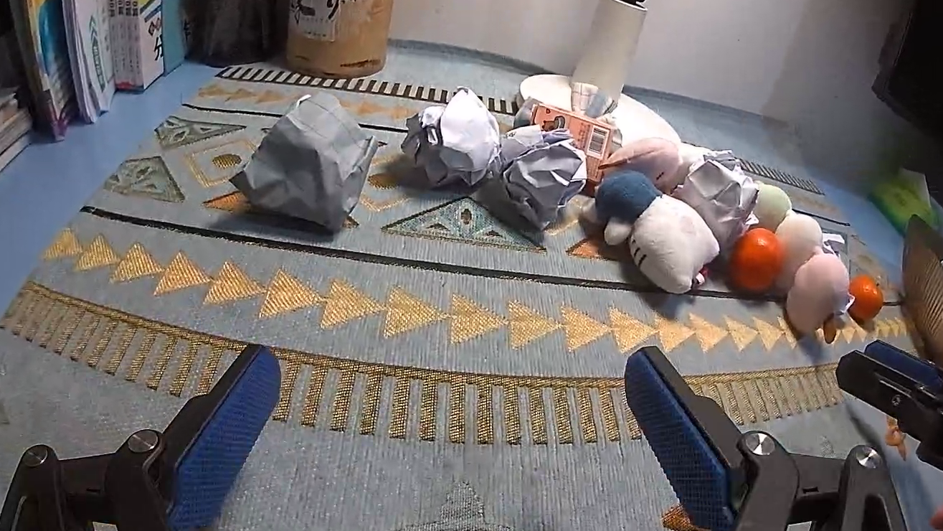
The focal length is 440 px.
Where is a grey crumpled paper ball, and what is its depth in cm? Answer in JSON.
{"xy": [310, 163], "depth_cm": 19.8}
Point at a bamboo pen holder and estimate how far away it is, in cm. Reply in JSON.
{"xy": [343, 8], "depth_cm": 32.4}
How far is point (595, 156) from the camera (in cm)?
28.0
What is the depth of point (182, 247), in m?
0.188
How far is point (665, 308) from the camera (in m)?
0.216
